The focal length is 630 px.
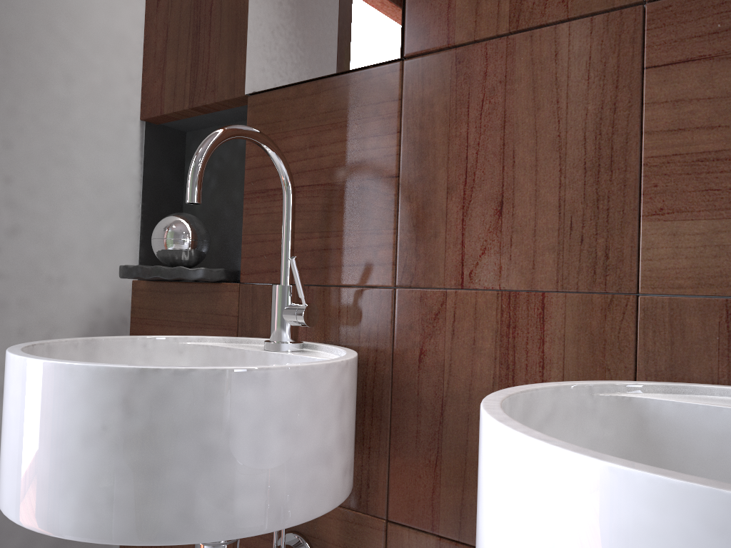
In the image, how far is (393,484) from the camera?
86 cm

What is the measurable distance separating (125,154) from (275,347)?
0.59 metres

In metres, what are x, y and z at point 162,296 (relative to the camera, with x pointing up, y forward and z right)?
(-0.04, 1.19, -0.38)

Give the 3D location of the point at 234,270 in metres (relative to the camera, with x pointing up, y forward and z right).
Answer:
(0.01, 1.12, -0.23)

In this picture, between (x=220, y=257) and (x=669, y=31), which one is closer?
(x=669, y=31)

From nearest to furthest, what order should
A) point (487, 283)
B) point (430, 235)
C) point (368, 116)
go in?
point (487, 283), point (430, 235), point (368, 116)

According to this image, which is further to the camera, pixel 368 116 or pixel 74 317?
pixel 74 317

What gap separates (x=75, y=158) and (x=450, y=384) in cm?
81

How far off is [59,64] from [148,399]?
81 centimetres

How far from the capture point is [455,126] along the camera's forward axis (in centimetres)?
82

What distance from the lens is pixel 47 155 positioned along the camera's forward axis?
1.12m

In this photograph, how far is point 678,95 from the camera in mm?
664

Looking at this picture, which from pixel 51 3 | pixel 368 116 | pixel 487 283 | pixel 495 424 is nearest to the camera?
pixel 495 424

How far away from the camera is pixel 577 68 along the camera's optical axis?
2.40 feet

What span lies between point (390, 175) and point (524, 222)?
21cm

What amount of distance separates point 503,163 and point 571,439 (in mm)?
350

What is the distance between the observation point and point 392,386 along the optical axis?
865mm

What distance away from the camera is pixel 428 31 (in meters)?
0.86

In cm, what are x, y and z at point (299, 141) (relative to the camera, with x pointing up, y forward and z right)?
(21, 99, -10)

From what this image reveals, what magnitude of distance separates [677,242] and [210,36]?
87 centimetres

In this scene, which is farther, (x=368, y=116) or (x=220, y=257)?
(x=220, y=257)

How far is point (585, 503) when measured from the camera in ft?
1.02

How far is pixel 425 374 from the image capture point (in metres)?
0.83
